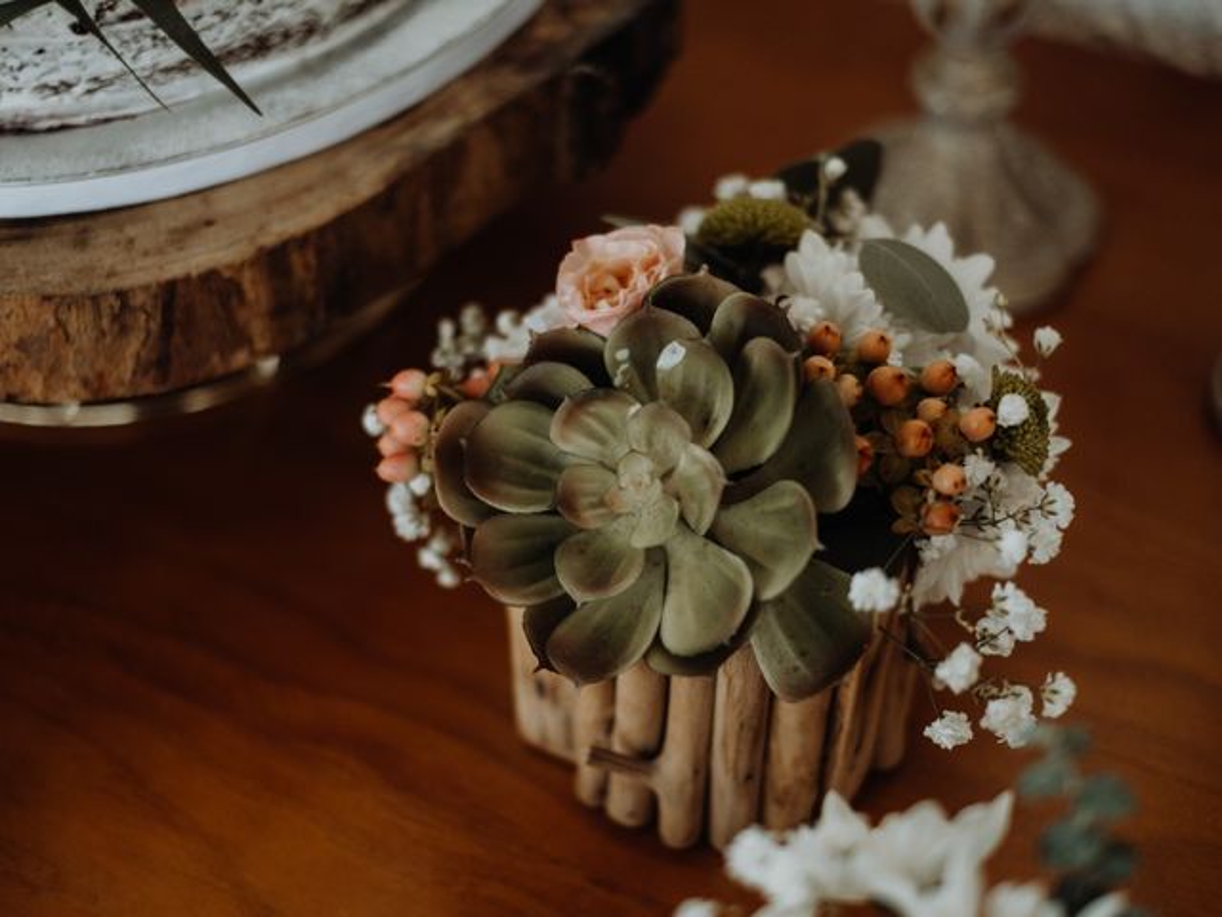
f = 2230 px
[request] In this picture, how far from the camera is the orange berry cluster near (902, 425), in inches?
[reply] About 21.7 inches
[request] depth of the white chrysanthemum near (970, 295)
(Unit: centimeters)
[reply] About 59.9 centimeters
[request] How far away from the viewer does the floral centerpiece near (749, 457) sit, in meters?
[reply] About 0.539 meters
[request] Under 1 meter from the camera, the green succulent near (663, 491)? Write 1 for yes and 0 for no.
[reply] 1
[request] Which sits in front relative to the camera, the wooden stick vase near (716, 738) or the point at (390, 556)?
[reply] The wooden stick vase near (716, 738)
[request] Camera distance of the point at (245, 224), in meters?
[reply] About 0.622 meters
